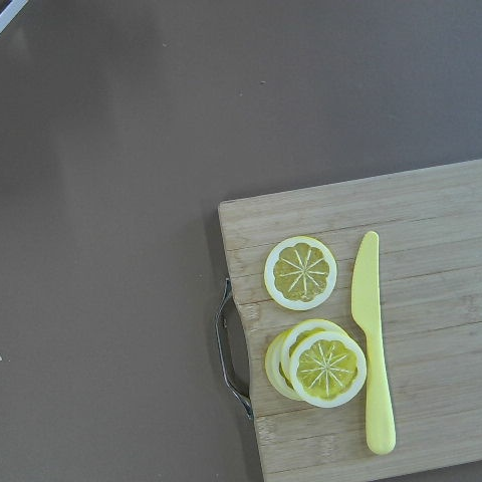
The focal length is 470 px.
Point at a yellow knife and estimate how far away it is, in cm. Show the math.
Pixel: (367, 310)
Endpoints: (362, 241), (380, 454)
Apparent span = sqrt((380 - 362)**2 + (454 - 241)**2) = 214 px
Actual span ~ 16.5 cm
Distance = focal length * actual span / apparent span = 470 * 16.5 / 214 = 36.2 cm
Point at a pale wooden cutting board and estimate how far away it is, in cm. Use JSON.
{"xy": [447, 221], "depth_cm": 37.9}
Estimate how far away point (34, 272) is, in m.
0.389
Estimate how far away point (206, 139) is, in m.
0.398
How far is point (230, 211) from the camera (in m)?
0.378
